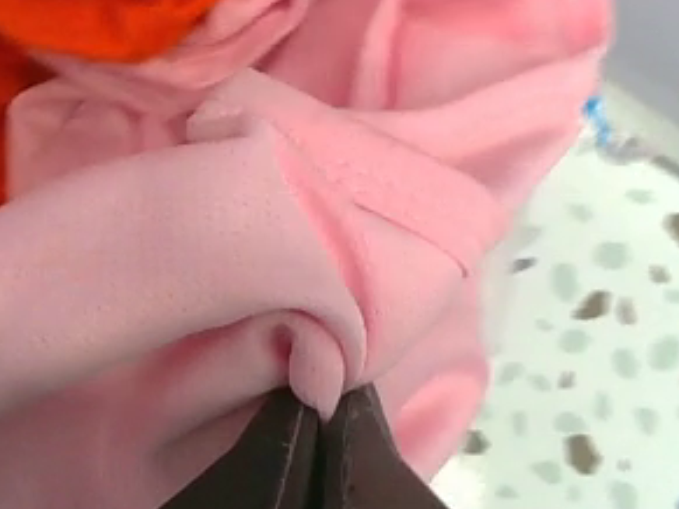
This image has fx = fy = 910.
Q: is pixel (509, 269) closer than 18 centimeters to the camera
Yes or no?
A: no
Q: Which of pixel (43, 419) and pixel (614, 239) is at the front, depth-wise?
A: pixel (43, 419)
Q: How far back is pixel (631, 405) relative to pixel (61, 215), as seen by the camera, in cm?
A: about 31.3 centimeters
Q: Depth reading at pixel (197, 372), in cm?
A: about 13.2 centimeters
